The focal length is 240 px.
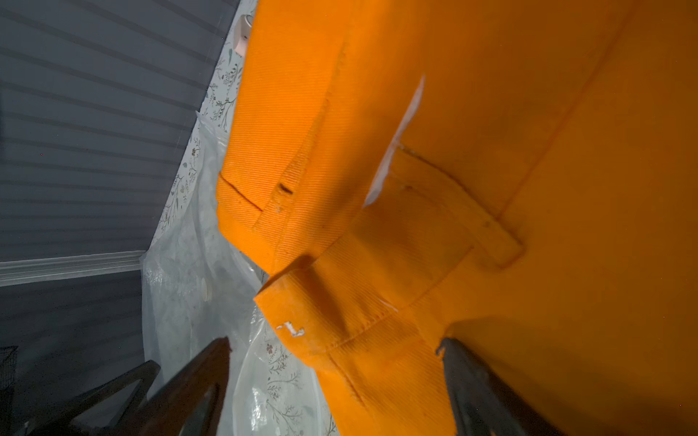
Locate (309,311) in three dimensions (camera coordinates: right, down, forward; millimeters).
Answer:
(-14, 46, 124)

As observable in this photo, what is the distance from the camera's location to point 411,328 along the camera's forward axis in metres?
0.105

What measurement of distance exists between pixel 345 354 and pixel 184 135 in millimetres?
645

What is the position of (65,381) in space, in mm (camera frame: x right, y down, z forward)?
(-674, 388, 602)

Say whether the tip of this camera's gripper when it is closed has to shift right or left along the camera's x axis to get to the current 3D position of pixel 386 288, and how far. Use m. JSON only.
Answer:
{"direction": "right", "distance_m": 0.021}

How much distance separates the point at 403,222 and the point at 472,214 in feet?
0.085

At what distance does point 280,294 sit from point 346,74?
0.354ft

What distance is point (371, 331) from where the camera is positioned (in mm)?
112

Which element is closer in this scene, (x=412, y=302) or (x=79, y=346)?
(x=412, y=302)

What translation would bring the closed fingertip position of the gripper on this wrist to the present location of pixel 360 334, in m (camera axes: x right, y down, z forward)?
(0.010, 0.002, 0.019)

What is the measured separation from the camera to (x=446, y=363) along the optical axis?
9.4 cm

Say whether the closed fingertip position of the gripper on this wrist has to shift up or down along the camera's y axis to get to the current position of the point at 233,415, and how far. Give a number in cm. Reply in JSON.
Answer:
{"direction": "down", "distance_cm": 26.8}

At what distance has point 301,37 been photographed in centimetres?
11.8

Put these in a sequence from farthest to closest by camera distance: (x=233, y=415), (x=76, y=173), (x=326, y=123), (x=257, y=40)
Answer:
1. (x=76, y=173)
2. (x=233, y=415)
3. (x=257, y=40)
4. (x=326, y=123)

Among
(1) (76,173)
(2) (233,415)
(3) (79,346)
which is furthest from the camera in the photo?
(3) (79,346)

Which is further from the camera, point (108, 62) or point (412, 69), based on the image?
point (108, 62)

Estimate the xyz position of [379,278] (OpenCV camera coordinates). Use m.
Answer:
(0.018, 0.027, 0.109)

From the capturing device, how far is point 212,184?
0.478 m

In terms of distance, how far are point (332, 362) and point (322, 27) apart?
0.147m

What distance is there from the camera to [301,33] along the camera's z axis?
0.118 m

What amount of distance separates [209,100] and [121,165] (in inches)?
11.29

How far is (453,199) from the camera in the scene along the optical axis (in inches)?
3.44

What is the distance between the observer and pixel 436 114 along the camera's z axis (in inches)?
3.37

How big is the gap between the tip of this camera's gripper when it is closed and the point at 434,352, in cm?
3.9

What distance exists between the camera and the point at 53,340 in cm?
62.8

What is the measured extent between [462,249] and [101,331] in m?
0.986

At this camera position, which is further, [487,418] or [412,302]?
[412,302]
